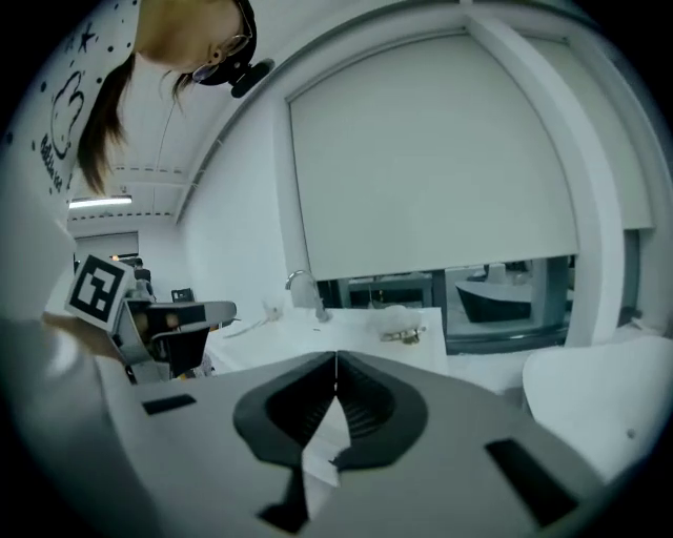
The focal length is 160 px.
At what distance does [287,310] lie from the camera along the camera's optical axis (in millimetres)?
935

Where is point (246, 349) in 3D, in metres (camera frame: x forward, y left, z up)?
(0.559, 0.377, -0.334)

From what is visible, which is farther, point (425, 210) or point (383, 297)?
point (383, 297)

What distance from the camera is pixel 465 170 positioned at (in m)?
0.547

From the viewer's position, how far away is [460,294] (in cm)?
122.1

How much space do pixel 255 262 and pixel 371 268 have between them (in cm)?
83.2

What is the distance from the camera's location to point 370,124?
0.722m

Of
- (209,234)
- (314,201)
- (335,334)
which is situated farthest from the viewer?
(209,234)

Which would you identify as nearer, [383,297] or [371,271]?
[371,271]

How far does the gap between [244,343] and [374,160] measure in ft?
3.684

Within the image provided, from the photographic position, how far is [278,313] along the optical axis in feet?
2.950

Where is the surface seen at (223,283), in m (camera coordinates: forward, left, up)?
(1.459, 1.210, -0.155)

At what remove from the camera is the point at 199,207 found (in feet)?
5.809

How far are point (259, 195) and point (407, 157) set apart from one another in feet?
3.152

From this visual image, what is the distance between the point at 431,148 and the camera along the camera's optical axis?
23.69 inches

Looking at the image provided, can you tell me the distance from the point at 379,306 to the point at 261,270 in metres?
0.859

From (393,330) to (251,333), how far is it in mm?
678

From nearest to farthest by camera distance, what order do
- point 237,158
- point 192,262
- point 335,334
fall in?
point 335,334 → point 237,158 → point 192,262

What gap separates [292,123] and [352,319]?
1503mm

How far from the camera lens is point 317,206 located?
0.972 metres

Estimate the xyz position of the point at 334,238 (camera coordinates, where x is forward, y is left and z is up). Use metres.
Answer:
(0.935, 0.019, 0.183)

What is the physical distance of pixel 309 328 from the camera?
0.730 metres

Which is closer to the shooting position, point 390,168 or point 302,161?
point 390,168
